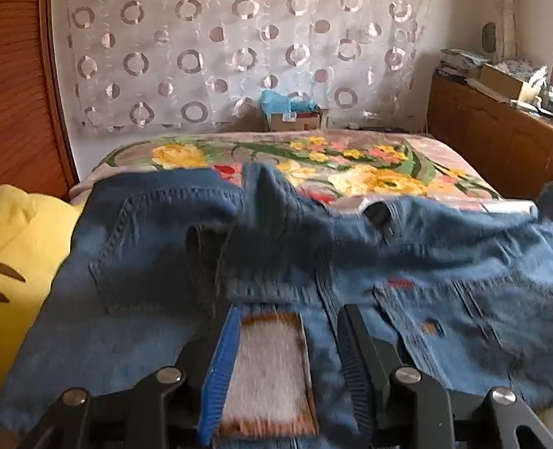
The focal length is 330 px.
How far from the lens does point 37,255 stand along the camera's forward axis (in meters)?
0.412

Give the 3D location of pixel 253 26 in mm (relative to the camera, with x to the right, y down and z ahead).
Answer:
(-138, -1124, 1608)

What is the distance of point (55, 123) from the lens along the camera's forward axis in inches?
34.13

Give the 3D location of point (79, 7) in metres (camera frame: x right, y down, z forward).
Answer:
(-1.142, -1.239, 1.304)

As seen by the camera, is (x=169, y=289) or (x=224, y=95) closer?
(x=169, y=289)

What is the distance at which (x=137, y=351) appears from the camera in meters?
0.163

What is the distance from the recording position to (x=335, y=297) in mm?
202

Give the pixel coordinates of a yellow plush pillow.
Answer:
(6, 281)

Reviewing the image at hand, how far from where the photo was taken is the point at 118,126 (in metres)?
1.789

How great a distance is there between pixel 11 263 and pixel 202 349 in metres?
0.477

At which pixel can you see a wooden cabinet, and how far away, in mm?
(532, 147), 1205 mm

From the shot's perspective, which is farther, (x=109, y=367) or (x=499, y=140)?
(x=499, y=140)

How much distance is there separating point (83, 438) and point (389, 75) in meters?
2.174

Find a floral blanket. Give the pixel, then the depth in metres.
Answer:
[345, 163], 1.139 metres

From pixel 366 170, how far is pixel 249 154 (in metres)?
0.426

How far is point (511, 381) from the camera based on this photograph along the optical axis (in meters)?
0.156

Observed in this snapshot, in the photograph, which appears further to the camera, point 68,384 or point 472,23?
point 472,23

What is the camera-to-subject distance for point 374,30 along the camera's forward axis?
65.55 inches

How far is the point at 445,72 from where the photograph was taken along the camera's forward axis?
1.804 meters

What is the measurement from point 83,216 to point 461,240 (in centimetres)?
35.7

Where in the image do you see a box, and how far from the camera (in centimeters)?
(293,115), 176.6 centimeters
